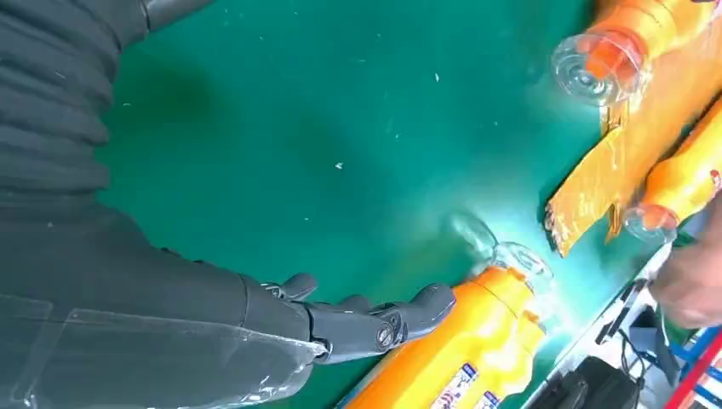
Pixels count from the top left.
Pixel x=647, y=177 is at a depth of 51.1 cm.
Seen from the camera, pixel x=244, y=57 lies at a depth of 16.9 cm.
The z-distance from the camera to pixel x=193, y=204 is 18.5 cm.
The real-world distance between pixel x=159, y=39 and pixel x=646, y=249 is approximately 83.2 cm.
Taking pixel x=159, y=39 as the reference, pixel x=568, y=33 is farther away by 14.3 cm.
